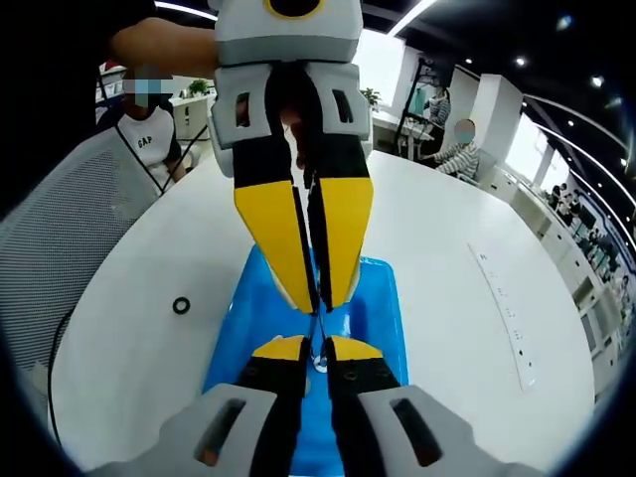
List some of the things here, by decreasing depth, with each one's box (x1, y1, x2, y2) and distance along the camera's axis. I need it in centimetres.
- white cabinet: [170, 94, 215, 141]; 241.2 cm
- green potted plant: [361, 88, 381, 111]; 236.8 cm
- green potted plant: [188, 79, 211, 97]; 228.7 cm
- blue plastic tray: [203, 245, 407, 477]; 17.8 cm

